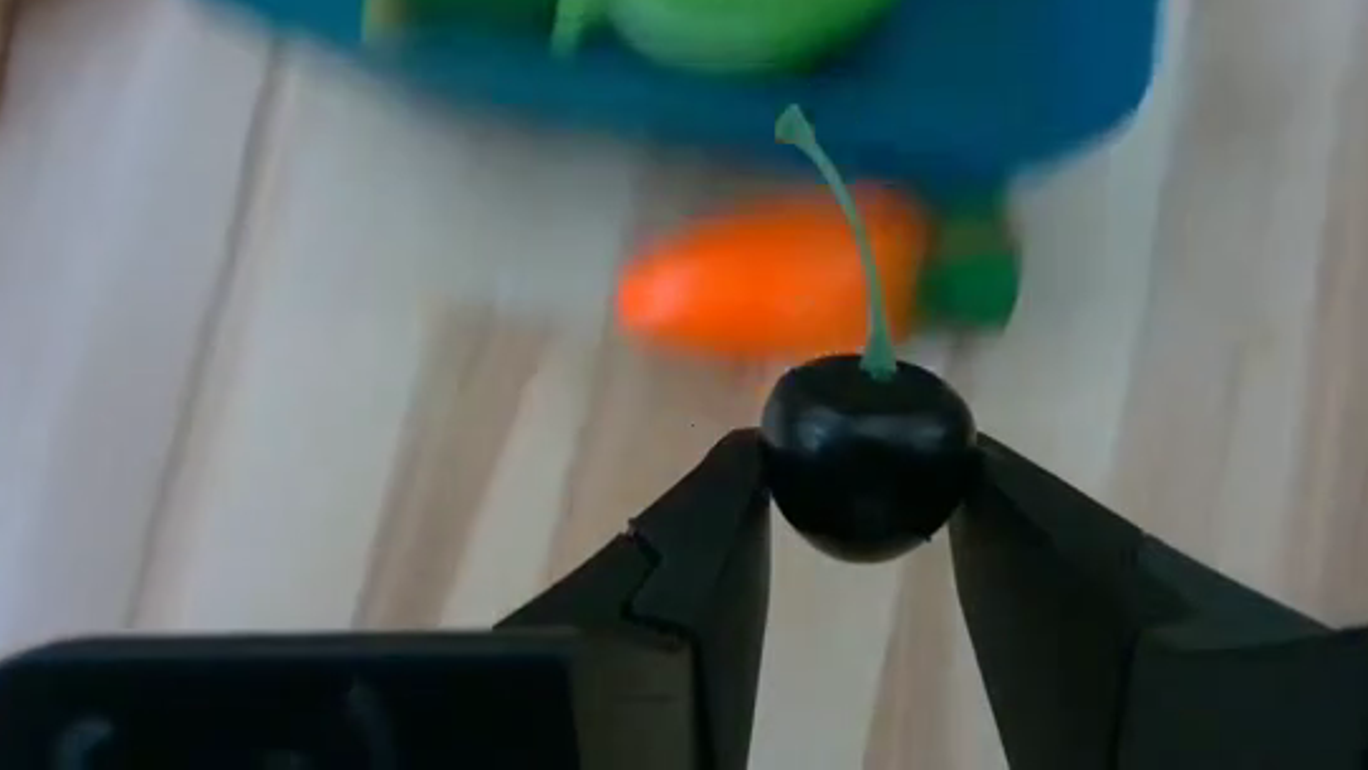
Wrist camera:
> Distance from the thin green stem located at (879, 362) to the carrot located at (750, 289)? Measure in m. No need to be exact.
Best guess: 0.11 metres.
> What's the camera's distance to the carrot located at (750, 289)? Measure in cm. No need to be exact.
That's 20 centimetres.
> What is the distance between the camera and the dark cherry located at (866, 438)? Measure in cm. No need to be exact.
The depth is 9 centimetres.
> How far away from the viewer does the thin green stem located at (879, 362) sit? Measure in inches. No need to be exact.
That's 4 inches.
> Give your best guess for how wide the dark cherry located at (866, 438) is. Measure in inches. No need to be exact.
Looks like 1 inch.
